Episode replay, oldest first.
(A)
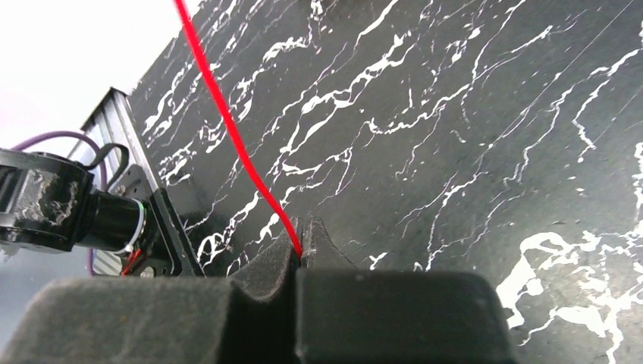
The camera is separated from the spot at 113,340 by 30 mm.
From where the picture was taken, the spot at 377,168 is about 251 mm away.
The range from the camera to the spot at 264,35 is 392 mm.
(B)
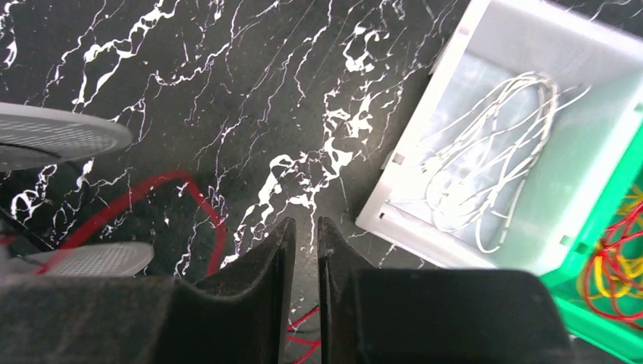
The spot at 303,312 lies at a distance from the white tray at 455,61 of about 236 mm.
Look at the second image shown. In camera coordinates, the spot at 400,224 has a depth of 242 mm.
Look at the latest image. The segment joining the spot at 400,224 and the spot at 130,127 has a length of 266 mm.
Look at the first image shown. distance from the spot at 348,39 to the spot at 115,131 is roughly 416 mm
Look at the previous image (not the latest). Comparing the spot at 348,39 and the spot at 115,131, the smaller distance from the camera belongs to the spot at 348,39.
